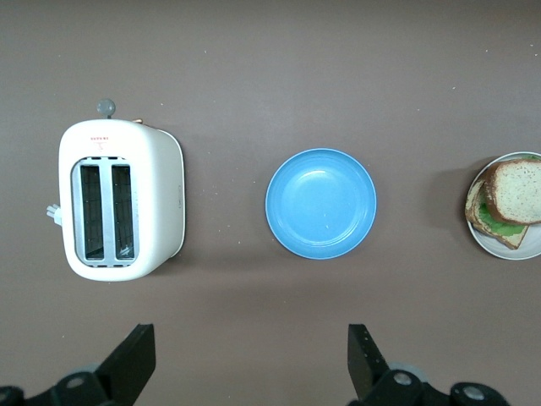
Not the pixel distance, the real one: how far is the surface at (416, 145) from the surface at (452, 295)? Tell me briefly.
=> Straight line: 29.9 cm.
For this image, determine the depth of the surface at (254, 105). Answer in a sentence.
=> The surface at (254, 105) sits about 58.8 cm away.
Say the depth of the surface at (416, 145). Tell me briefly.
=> Depth: 60.2 cm.
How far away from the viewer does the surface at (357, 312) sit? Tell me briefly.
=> About 63.2 cm from the camera.
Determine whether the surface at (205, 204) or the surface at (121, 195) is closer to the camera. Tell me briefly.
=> Should be the surface at (121, 195).
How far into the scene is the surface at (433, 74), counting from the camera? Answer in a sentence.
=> It's 58.9 cm away.
